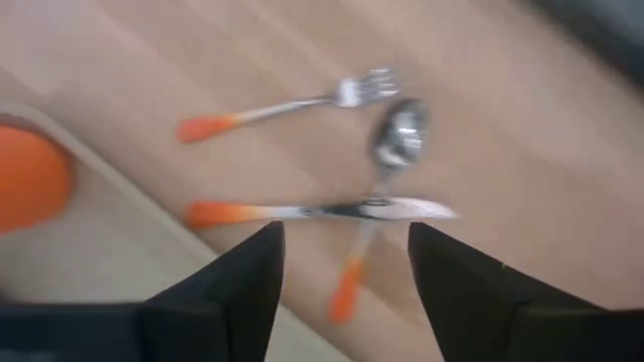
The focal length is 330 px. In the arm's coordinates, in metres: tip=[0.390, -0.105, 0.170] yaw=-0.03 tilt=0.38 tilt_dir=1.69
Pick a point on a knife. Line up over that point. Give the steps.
Knife: at (322, 210)
Where the gripper would land: (346, 205)
Offset right in the image ≈ -0.021 m
Offset up in the image ≈ -0.005 m
Image right, in the arm's axes = (cos(yaw), sin(yaw)) = (cos(-0.03), sin(-0.03)) = (1.000, -0.030)
Image up, in the arm's axes = (-sin(yaw), cos(yaw)) = (0.030, 1.000)
Move = offset right * image right + offset up * image up = -0.021 * (1.000, -0.030) + (-0.005) * (0.030, 1.000) = (-0.021, -0.004) m
New position = tip + move = (0.390, -0.105) + (-0.021, -0.004) = (0.369, -0.109) m
Distance to move = sqrt((-0.021)^2 + (-0.004)^2) = 0.021 m
Lined up to begin with (within 0.02 m)? 0.021 >= 0.02, so no
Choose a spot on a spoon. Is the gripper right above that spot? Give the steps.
Spoon: at (390, 146)
Where the gripper would land: (346, 205)
Offset right in the image ≈ 0.037 m
Offset up in the image ≈ 0.051 m
Image right, in the arm's axes = (cos(yaw), sin(yaw)) = (cos(-0.03), sin(-0.03)) = (1.000, -0.030)
Image up, in the arm's axes = (-sin(yaw), cos(yaw)) = (0.030, 1.000)
Move = offset right * image right + offset up * image up = 0.037 * (1.000, -0.030) + 0.051 * (0.030, 1.000) = (0.039, 0.050) m
New position = tip + move = (0.390, -0.105) + (0.039, 0.050) = (0.429, -0.055) m
Distance to move = sqrt(0.039^2 + 0.050^2) = 0.063 m
Lined up (within 0.02 m)? 0.063 >= 0.02, so no
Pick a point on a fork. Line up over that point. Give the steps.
Fork: at (292, 106)
Where the gripper would land: (346, 205)
Offset right in the image ≈ -0.048 m
Offset up in the image ≈ 0.087 m
Image right, in the arm's axes = (cos(yaw), sin(yaw)) = (cos(-0.03), sin(-0.03)) = (1.000, -0.030)
Image up, in the arm's axes = (-sin(yaw), cos(yaw)) = (0.030, 1.000)
Move = offset right * image right + offset up * image up = -0.048 * (1.000, -0.030) + 0.087 * (0.030, 1.000) = (-0.045, 0.088) m
New position = tip + move = (0.390, -0.105) + (-0.045, 0.088) = (0.345, -0.017) m
Distance to move = sqrt((-0.045)^2 + 0.088^2) = 0.099 m
Lined up to begin with (within 0.02 m)? 0.099 >= 0.02, so no
